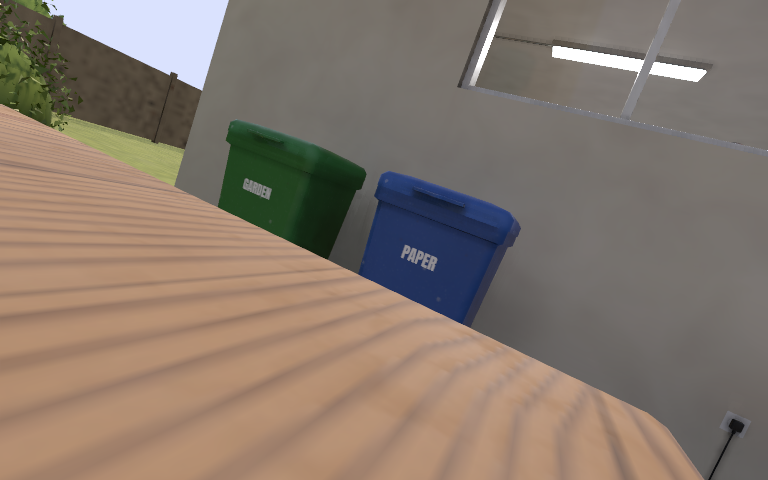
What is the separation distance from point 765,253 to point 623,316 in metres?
0.555

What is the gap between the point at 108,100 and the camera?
8.203m

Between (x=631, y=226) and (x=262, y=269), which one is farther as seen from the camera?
(x=631, y=226)

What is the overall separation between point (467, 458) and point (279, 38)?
280.7 centimetres

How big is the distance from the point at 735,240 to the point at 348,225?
5.792 ft

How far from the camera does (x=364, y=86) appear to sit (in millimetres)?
2176

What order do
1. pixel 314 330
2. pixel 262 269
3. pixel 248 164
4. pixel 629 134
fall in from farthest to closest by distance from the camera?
pixel 629 134, pixel 248 164, pixel 262 269, pixel 314 330

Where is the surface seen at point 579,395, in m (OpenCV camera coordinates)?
(0.072, 0.057, 0.137)

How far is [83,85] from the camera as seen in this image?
7717mm

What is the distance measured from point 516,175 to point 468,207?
2.645ft

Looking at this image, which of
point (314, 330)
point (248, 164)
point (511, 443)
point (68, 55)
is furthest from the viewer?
point (68, 55)

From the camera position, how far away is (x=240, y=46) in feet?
8.400

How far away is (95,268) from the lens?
98 millimetres

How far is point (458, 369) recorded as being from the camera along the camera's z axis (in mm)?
120

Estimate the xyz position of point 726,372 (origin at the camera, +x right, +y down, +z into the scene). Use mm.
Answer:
(1376, 532, 1497)

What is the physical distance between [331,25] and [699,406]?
2672 mm

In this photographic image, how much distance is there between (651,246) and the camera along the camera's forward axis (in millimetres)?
1608

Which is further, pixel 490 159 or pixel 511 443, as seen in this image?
pixel 490 159

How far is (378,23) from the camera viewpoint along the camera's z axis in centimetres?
215.3

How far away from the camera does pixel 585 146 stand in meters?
1.718

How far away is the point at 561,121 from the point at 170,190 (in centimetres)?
188.6

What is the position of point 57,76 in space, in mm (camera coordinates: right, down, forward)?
(-6400, -3205, 7305)

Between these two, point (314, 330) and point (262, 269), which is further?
point (262, 269)
